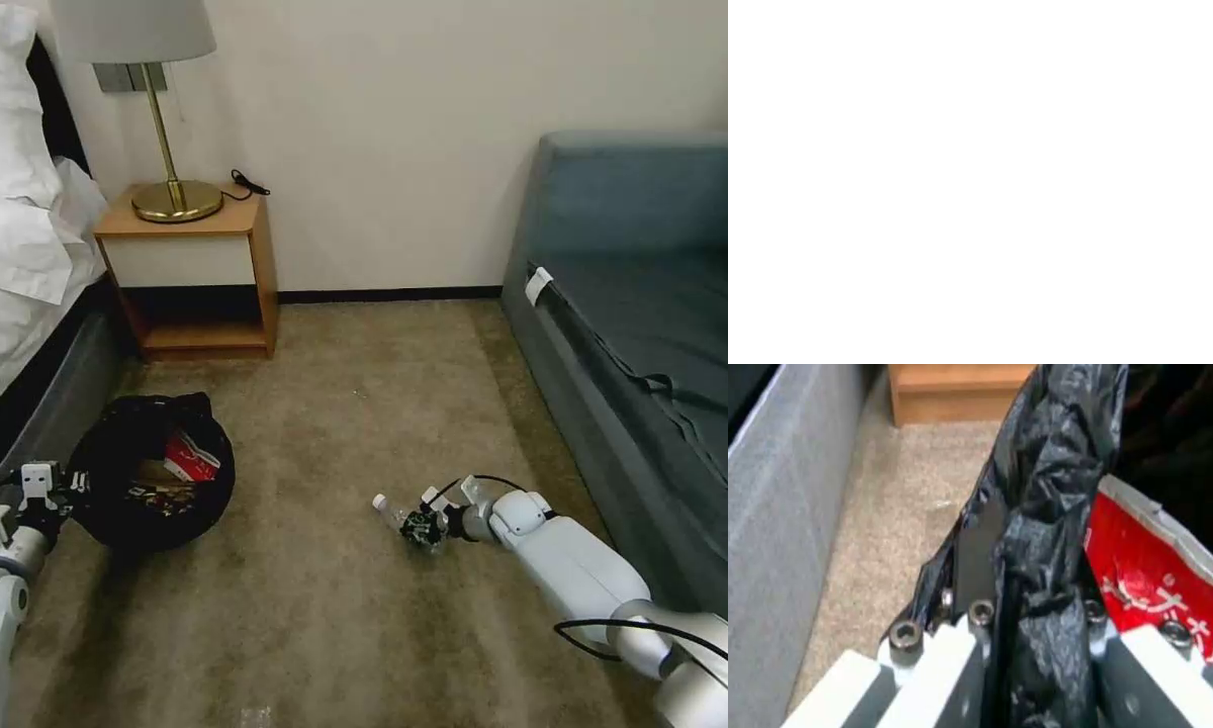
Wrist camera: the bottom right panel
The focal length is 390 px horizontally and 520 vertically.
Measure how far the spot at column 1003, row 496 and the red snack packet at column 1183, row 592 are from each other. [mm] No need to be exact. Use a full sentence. The real-world distance between the spot at column 1003, row 496 and the red snack packet at column 1183, row 592 is approximately 162 mm.
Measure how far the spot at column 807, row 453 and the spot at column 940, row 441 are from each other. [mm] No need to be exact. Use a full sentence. The real-world distance between the spot at column 807, row 453 and the spot at column 940, row 441 is approximately 301 mm.
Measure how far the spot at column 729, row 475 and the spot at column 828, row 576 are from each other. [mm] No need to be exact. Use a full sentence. The real-world distance between the spot at column 729, row 475 and the spot at column 828, row 576 is approximately 193 mm.
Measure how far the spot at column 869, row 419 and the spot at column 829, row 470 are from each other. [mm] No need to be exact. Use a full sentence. The real-world distance between the spot at column 869, row 419 and the spot at column 829, row 470 is approximately 256 mm.
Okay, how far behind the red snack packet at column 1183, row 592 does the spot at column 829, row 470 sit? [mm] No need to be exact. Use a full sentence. In this image, the spot at column 829, row 470 is behind the red snack packet at column 1183, row 592 by roughly 306 mm.
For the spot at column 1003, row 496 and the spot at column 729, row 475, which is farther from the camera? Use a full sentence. Looking at the spot at column 1003, row 496 and the spot at column 729, row 475, the one further back is the spot at column 729, row 475.
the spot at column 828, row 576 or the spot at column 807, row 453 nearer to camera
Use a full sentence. Of the spot at column 828, row 576 and the spot at column 807, row 453, the shallower in depth is the spot at column 807, row 453.
